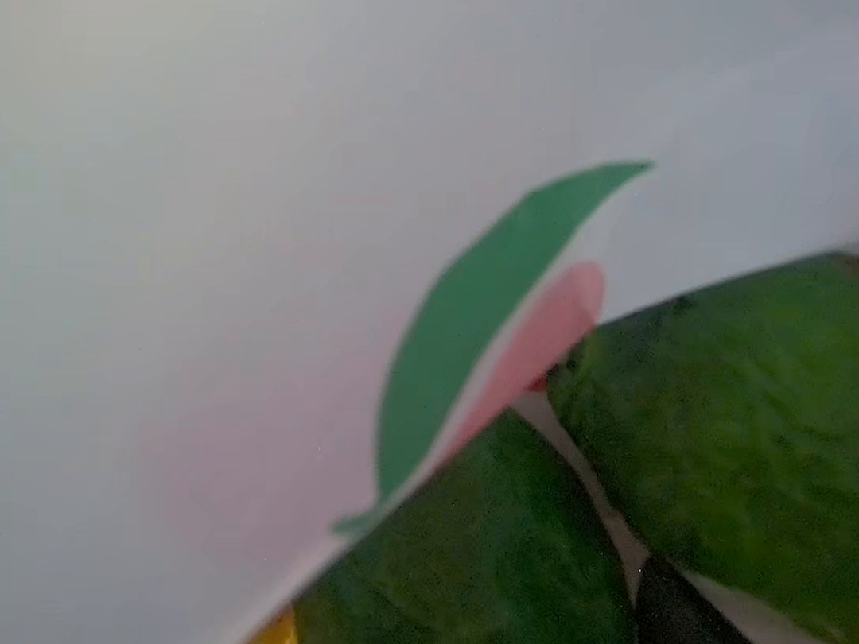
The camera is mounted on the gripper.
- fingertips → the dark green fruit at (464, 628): 2 cm
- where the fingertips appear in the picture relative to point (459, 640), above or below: above
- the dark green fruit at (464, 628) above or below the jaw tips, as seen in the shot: below
